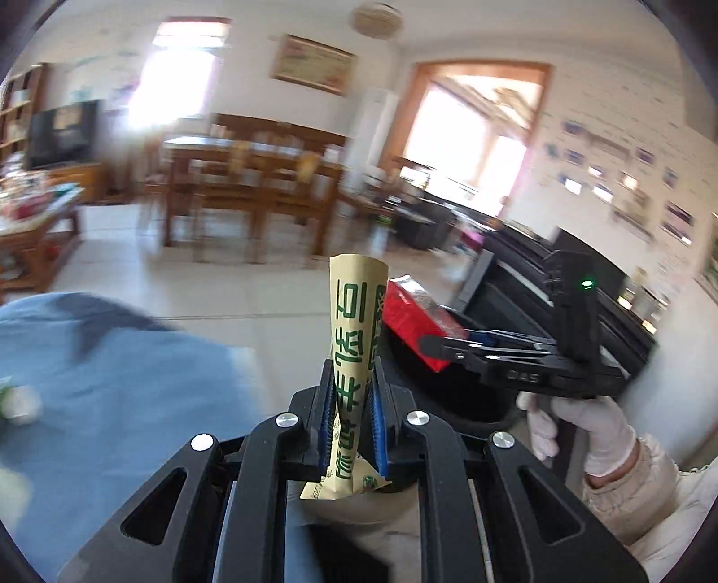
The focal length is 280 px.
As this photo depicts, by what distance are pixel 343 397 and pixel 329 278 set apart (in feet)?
6.609

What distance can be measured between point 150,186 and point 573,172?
3178mm

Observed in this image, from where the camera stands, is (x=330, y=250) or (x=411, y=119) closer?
(x=330, y=250)

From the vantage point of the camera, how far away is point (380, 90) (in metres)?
2.887

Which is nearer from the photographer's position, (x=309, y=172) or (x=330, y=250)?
(x=309, y=172)

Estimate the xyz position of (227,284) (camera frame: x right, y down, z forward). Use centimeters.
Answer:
(-79.8, -10.8, 163.9)

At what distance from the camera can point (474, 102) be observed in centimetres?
319.8

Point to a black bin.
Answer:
(453, 390)

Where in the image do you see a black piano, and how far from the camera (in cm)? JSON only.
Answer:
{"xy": [539, 286], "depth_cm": 135.3}

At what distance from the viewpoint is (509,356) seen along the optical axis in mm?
184

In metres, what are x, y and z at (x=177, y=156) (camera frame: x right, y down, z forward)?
(-1.211, -1.000, 1.436)

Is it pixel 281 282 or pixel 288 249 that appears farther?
pixel 288 249

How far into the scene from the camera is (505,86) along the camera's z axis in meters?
2.310

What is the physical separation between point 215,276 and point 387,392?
183.6cm

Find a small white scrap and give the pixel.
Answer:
[20,404]

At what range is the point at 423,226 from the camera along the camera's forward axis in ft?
10.462

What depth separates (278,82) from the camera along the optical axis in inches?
102.91

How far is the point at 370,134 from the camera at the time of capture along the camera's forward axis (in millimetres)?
3215

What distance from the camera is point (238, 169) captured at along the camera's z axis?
153.6cm

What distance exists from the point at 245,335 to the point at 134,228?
1704 millimetres
